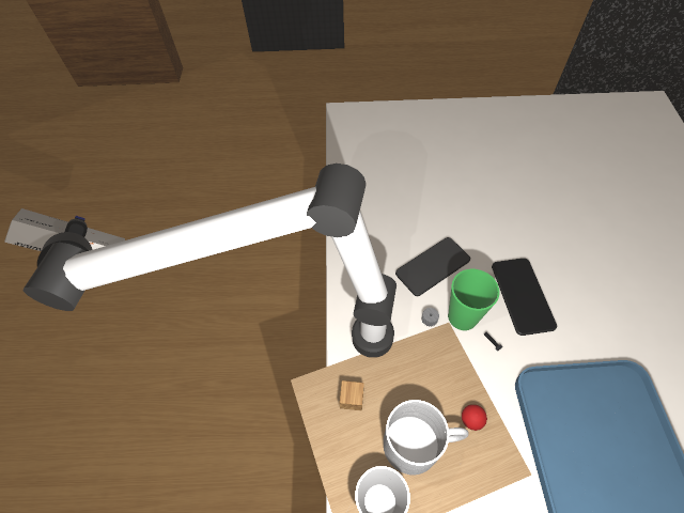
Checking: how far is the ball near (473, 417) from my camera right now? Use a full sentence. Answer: From the lens, the ball near (473, 417) is about 71.7 centimeters away.
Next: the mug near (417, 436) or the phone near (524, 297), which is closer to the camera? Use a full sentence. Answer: Between the mug near (417, 436) and the phone near (524, 297), the one closer to the camera is the mug.
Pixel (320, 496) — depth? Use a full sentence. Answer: The camera is separated from pixel (320, 496) by 150.1 centimeters.
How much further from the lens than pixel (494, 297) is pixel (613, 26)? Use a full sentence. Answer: How much farther pixel (613, 26) is than pixel (494, 297) from the camera: 103.2 centimeters.
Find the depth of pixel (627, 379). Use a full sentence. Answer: The distance from the camera to pixel (627, 379) is 77.8 centimeters.
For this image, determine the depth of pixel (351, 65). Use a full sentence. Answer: In this image, the depth of pixel (351, 65) is roughly 273.2 centimeters.
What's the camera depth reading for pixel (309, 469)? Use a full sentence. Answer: The z-distance from the camera to pixel (309, 469) is 154.5 centimeters.
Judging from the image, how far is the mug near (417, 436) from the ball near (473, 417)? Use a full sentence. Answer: The vector from the mug near (417, 436) to the ball near (473, 417) has a length of 9.6 centimeters.
